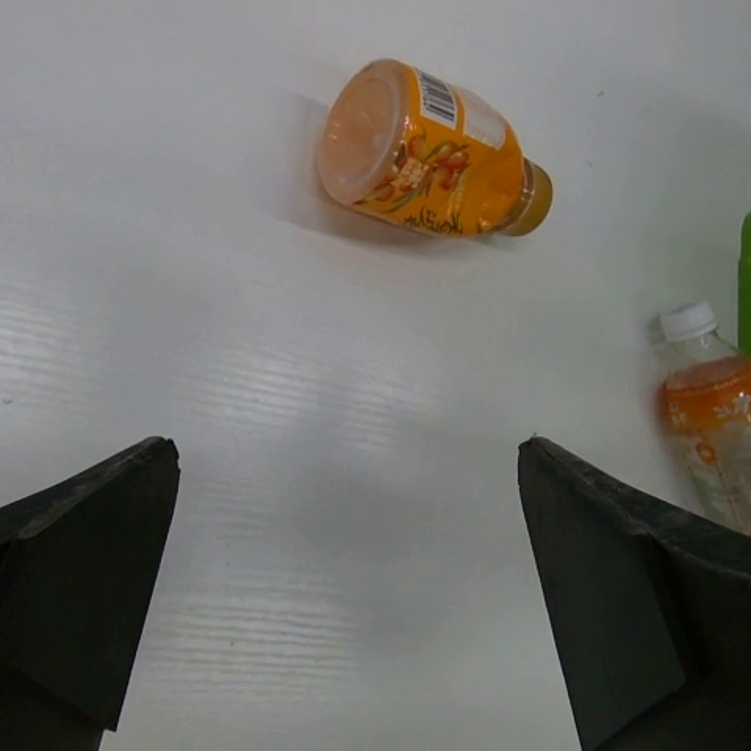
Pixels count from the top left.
Question: Cropping in from just one edge, from which edge, top or bottom, would the small squat orange plastic bottle at (418, 155) survive longer than the white cap at (686, 321)?
[a] bottom
[b] top
Answer: a

Question: If this photo were rotated 90 degrees counterclockwise, would the white cap at (686, 321) end up below or above the small squat orange plastic bottle at (418, 155)?
[a] below
[b] above
Answer: b

Question: Suppose a depth-based mist overlay is applied to the picture. Which of the small squat orange plastic bottle at (418, 155) or the white cap at (686, 321) would be hidden more by the mist?
[a] the white cap
[b] the small squat orange plastic bottle
Answer: a

